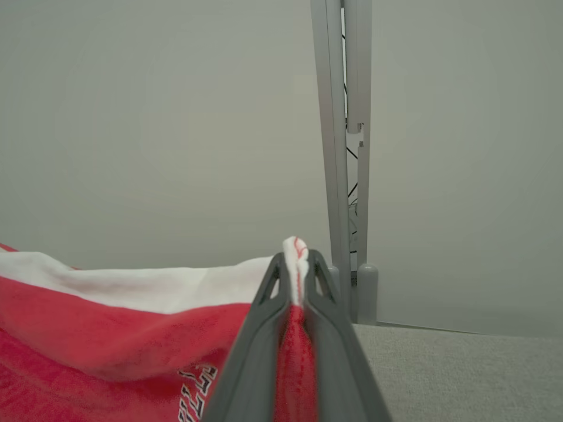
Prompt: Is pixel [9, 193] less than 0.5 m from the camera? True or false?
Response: False

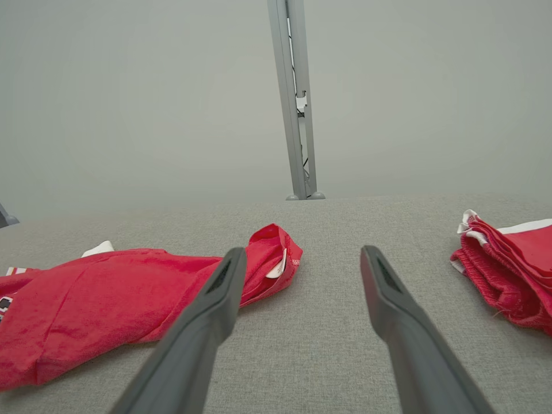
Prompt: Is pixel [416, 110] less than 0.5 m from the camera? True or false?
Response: False

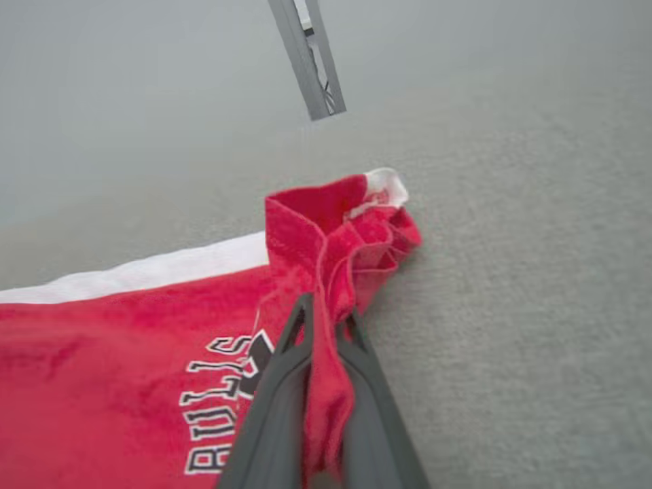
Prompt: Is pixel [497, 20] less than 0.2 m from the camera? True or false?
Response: False

